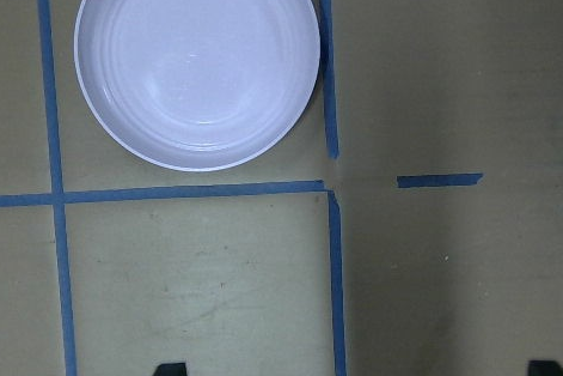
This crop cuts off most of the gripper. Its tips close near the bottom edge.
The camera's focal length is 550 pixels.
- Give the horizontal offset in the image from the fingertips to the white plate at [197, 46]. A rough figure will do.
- left by 11 centimeters
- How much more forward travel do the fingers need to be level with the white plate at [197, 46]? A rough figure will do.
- 32 centimeters
